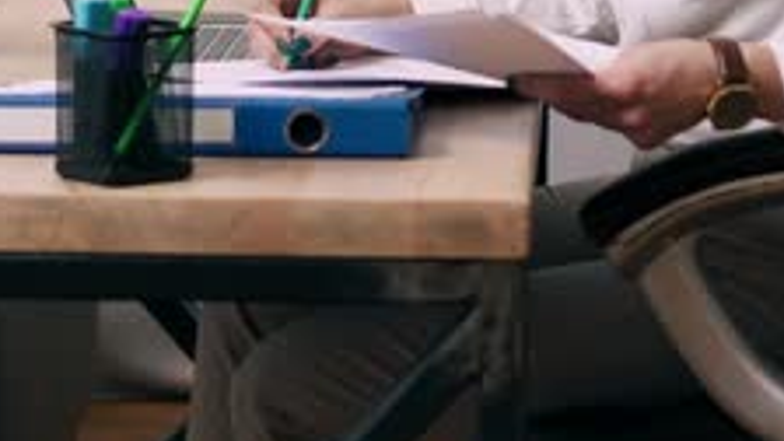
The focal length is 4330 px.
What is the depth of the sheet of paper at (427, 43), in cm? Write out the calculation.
Edges: (278, 21), (607, 63)
Real size ≈ 24.2 cm
Size in the image = √((607 − 278)² + (63 − 21)²) = 332 px
Depth = focal length × real size / size in the image = 4330 × 24.2 / 332 = 315.6 cm
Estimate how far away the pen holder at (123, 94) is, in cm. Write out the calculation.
Edges: (124, 21), (123, 187)
Real size ≈ 11.3 cm
Size in the image = √((124 − 123)² + (187 − 21)²) = 166 px
Depth = focal length × real size / size in the image = 4330 × 11.3 / 166 = 294.8 cm
